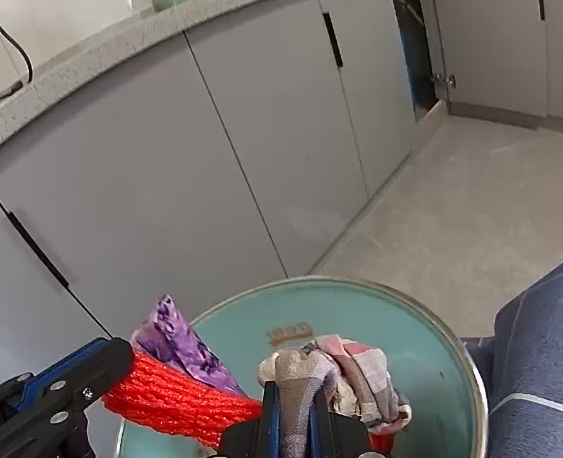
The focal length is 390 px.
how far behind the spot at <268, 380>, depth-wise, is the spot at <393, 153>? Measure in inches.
approx. 45.0 inches
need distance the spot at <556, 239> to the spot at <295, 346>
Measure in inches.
approx. 41.0 inches
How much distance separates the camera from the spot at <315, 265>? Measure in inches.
approx. 41.2 inches
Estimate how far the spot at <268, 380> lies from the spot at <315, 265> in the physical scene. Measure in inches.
approx. 36.8 inches
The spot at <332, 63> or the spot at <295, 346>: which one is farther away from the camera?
the spot at <332, 63>
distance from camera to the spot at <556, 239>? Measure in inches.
approx. 37.6 inches
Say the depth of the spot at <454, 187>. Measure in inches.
approx. 49.2 inches
